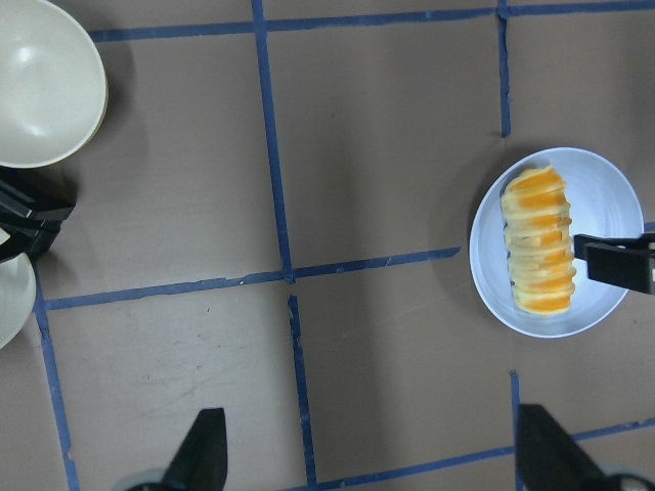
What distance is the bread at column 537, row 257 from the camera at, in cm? 47.4 centimetres.
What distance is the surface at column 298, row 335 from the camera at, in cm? 49.5 centimetres.
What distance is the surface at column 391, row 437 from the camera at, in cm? 52.6 centimetres.
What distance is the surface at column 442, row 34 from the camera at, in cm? 47.4 centimetres.
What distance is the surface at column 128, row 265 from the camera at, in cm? 46.1 centimetres.
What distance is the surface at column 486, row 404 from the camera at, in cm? 53.8 centimetres.
